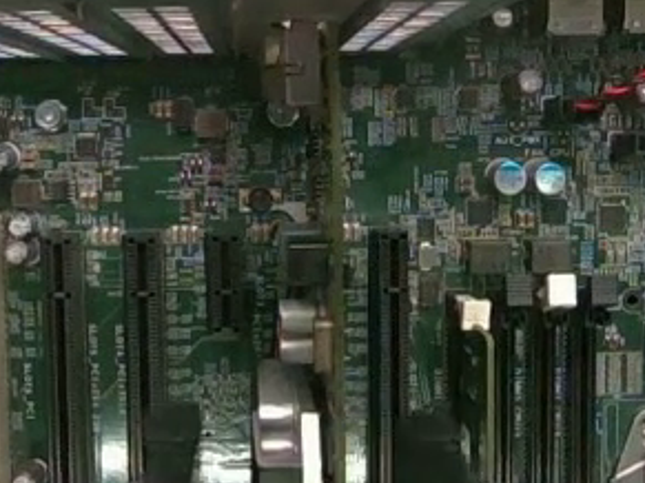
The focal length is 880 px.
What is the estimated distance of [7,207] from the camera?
0.216 meters

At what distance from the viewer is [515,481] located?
232mm

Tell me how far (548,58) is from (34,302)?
0.471 ft

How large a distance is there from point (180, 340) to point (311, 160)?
0.056m

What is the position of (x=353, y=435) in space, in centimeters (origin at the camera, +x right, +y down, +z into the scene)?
(0.7, 4.9, 22.8)

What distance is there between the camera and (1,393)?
0.215 metres

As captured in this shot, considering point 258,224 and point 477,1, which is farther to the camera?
point 258,224

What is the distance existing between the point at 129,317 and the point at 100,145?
4.4cm

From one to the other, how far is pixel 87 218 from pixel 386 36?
3.60 inches

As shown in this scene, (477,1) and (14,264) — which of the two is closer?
(477,1)

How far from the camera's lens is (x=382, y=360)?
22.5 cm

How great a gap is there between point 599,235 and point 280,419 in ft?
0.362

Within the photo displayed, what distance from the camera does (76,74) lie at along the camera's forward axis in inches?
8.38

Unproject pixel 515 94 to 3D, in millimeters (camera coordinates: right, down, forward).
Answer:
(48, -37, 220)

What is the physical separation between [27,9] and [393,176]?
11.9cm

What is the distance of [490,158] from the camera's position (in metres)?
0.223

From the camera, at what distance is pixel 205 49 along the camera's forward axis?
193 mm

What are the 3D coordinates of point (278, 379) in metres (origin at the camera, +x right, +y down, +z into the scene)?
(-0.009, 0.026, 0.168)

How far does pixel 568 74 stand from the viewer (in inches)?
8.71

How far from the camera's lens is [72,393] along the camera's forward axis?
0.220 metres
